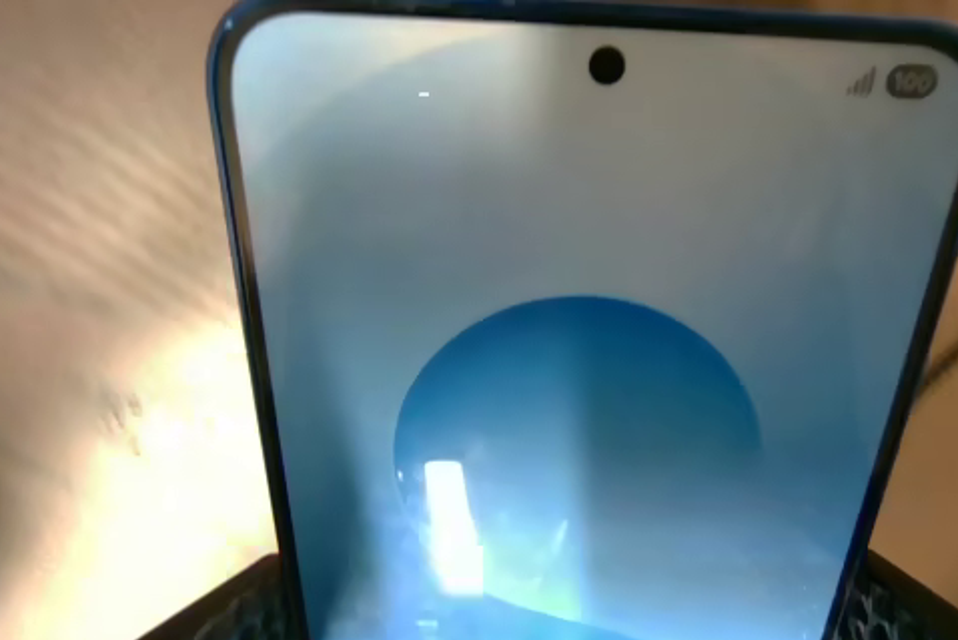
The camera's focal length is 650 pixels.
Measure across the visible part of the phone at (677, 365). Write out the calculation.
True size ≈ 7.4 cm
Edges: (251, 359), (920, 369)
Size in pixels = √((920 − 251)² + (369 − 359)²) = 669 px
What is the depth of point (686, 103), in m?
0.061
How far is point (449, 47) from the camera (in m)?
0.060
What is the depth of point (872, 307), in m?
0.069
